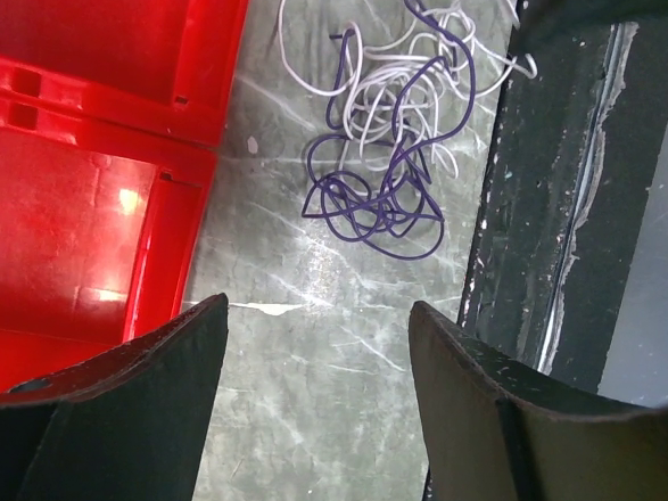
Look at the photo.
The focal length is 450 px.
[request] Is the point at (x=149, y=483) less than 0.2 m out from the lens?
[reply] yes
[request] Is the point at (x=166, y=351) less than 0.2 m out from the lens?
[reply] yes
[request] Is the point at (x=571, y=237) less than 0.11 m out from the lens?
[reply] no
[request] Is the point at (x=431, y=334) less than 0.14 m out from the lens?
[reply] yes
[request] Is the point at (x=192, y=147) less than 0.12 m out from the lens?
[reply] no
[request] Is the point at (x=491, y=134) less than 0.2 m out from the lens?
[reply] no
